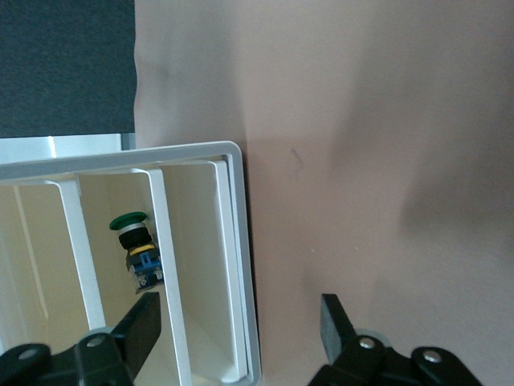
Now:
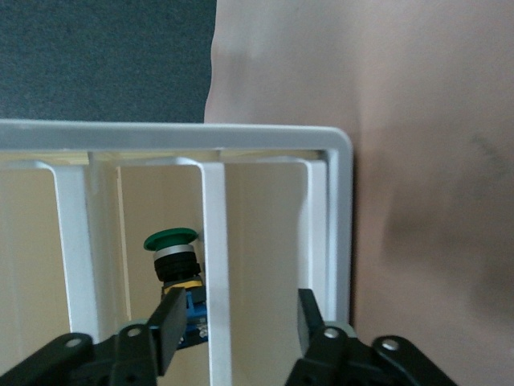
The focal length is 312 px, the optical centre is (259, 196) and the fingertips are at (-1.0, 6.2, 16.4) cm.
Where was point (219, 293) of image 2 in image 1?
[169, 261]
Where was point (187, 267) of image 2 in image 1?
[143, 237]
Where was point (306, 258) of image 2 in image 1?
[220, 228]
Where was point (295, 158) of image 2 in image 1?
[206, 161]
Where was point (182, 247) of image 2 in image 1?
[137, 224]
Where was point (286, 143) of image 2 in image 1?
[200, 153]
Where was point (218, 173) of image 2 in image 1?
[159, 176]
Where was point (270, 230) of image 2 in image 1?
[198, 209]
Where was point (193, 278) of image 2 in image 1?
[148, 243]
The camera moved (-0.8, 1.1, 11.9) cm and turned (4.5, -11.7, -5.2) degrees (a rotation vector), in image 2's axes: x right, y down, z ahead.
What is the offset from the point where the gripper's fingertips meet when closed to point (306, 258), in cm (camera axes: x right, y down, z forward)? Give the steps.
Same point in image 1: (220, 228)
Lens distortion: small
Corrected for the turn = (220, 228) rotated by (-4.5, 11.7, 5.2) degrees = (280, 252)
Disparity in x = 280 - 306 = -26 px
Pixels from centre = 280 - 259 = 21 px
Depth = (focal length * move right - pixels from centre * move ahead) / disparity = (312 * (-0.8) - 21 * 11.9) / (-26) = (-249.6 - 249.9) / (-26) = -499.5 / (-26) = 19.2 cm
Right of the camera = (x - centre x) * depth / focal length = (306 - 259) * 19.2 / 312 = 2.9 cm
Down from the camera = (y - centre y) * depth / focal length = (258 - 196) * 19.2 / 312 = 3.8 cm
Offset = (right, down, depth) - fingertips = (2.9, 3.8, 19.2) - (-1.0, 6.2, 16.4) = (3.9, -2.4, 2.8) cm
Between the fingers? no
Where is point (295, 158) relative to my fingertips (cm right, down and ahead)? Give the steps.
Same point in image 1: (206, 161)
Lens distortion: small
Corrected for the turn = (206, 161) rotated by (-4.5, 11.7, 5.2) degrees = (272, 184)
Disparity in y = 184 - 158 = 26 px
Pixels from centre = 184 - 196 = -12 px
Depth = (focal length * move down - pixels from centre * move ahead) / disparity = (312 * 1.1 - (-12) * 11.9) / 26 = (343.2 - (-142.8)) / 26 = 486 / 26 = 18.7 cm
Right of the camera = (x - centre x) * depth / focal length = (295 - 259) * 18.7 / 312 = 2.2 cm
Down from the camera = (y - centre y) * depth / focal length = (158 - 196) * 18.7 / 312 = -2.3 cm
Offset = (right, down, depth) - fingertips = (2.2, -2.3, 18.7) - (-1.0, 6.2, 16.4) = (3.2, -8.5, 2.3) cm
Between the fingers? no
